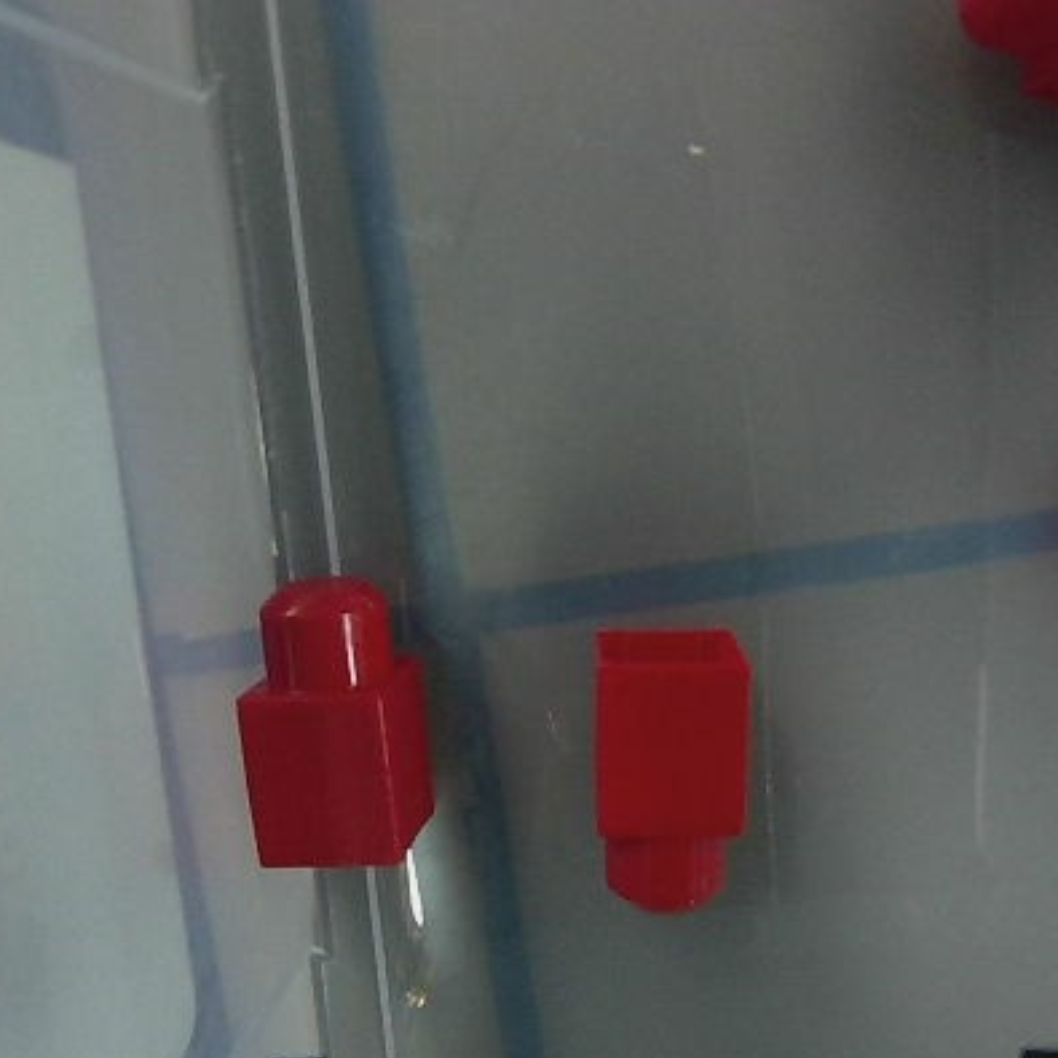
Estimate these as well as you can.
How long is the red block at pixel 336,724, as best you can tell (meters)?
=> 0.059 meters
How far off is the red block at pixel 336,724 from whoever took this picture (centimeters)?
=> 24.9 centimeters
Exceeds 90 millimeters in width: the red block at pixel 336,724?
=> No
